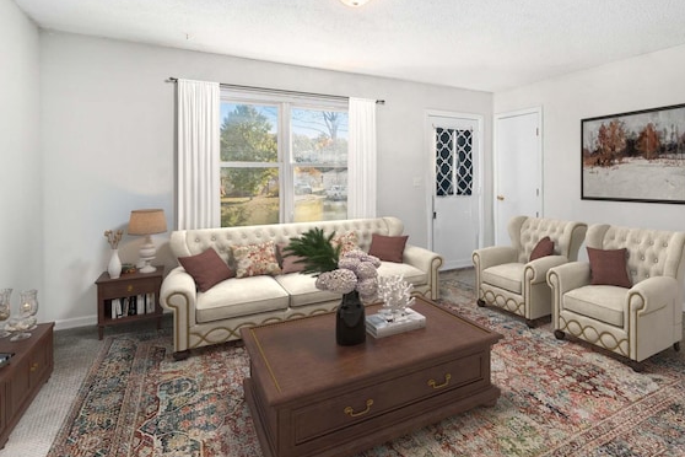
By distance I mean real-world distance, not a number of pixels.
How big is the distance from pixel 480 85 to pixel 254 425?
5.22 meters

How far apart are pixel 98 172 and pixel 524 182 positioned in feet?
17.9

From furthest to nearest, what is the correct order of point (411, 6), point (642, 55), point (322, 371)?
point (642, 55)
point (411, 6)
point (322, 371)

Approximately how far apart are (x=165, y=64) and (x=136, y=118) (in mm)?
644

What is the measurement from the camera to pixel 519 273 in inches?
146

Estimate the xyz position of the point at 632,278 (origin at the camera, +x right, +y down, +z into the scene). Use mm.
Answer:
(2518, 428, 3224)

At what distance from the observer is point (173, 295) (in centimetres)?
277

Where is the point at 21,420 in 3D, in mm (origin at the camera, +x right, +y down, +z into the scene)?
(-1881, 1122, 2109)

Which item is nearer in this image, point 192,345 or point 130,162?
point 192,345

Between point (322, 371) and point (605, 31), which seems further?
point (605, 31)

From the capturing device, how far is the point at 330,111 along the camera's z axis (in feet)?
15.1

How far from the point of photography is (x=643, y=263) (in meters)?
3.15

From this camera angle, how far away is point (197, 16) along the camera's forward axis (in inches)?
119

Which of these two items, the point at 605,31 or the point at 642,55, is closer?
the point at 605,31

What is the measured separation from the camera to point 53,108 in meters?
3.28

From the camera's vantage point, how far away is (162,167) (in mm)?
3722

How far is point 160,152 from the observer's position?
12.2 feet

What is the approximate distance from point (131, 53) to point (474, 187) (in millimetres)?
4885

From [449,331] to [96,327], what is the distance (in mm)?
3307

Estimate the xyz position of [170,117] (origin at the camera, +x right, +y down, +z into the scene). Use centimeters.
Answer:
(-182, -117, 372)

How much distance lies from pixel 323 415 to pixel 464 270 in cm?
430

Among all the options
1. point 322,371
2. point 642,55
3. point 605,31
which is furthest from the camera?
point 642,55

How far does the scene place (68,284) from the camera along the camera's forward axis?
3445mm
